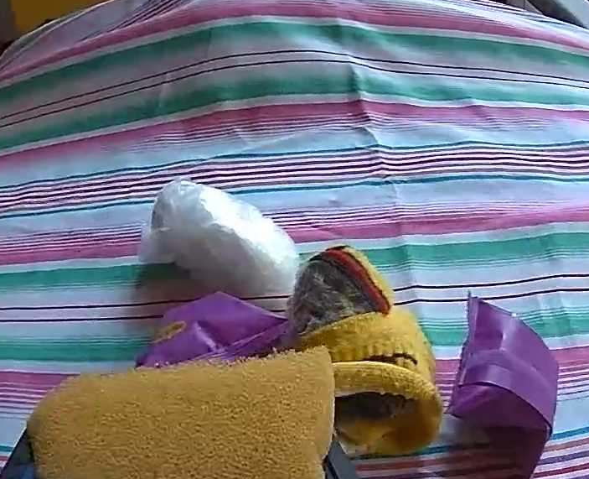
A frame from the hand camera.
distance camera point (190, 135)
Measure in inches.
12.8
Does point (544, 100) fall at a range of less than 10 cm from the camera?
no
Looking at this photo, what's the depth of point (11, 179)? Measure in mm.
314
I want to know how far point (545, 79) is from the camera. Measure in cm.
35.1
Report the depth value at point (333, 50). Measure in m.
0.338
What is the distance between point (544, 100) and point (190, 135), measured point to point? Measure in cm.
25.5
